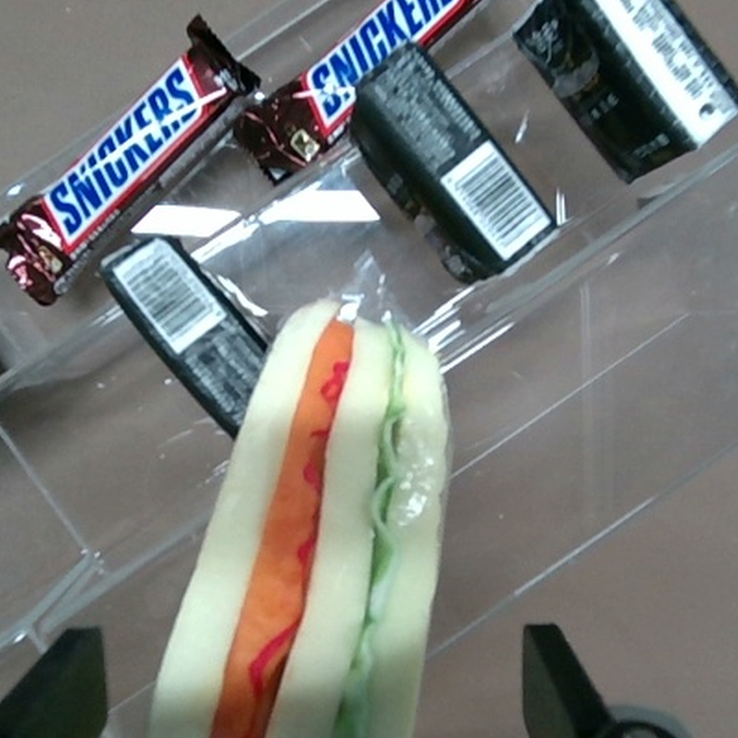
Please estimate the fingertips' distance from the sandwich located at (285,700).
0.8 in
